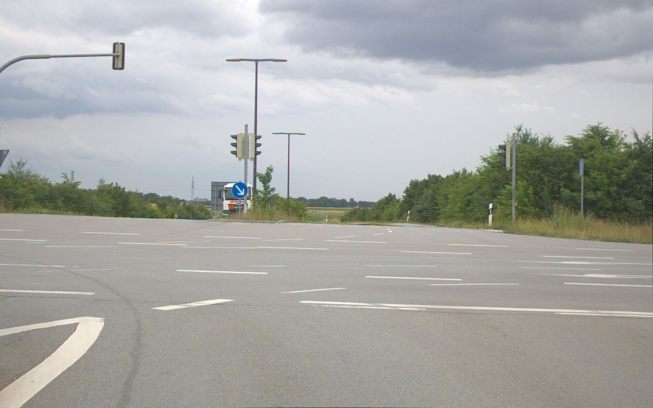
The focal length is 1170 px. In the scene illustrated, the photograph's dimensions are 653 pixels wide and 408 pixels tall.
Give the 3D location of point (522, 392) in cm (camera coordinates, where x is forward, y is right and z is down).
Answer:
(863, 147, 142)

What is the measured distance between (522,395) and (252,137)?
35910mm

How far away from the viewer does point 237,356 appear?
10.0 metres

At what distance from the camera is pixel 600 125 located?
1974 inches

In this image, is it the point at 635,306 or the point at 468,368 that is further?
the point at 635,306

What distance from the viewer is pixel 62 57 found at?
1732 inches

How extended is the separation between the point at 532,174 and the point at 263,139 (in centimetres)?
1296

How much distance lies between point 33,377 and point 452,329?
5.01m

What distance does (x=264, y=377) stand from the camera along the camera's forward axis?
30.0 ft

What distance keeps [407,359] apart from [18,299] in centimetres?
551

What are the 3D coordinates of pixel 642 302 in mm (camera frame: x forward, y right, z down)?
(15299, 4177, 1342)

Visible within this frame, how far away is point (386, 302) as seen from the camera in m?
14.4

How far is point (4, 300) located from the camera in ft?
44.1

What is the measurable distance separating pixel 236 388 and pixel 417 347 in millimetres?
2818

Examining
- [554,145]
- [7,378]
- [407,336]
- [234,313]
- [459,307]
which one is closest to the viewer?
[7,378]

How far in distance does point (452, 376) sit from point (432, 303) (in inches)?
207

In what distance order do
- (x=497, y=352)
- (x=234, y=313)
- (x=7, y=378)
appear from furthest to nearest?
(x=234, y=313), (x=497, y=352), (x=7, y=378)

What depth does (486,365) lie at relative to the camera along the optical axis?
392 inches

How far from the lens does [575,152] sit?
1940 inches

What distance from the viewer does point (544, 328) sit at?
40.9 ft

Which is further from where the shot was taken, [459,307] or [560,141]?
[560,141]

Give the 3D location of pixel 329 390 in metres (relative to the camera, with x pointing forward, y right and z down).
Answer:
(8.47, 0.04, 1.38)

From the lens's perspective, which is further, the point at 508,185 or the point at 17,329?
the point at 508,185
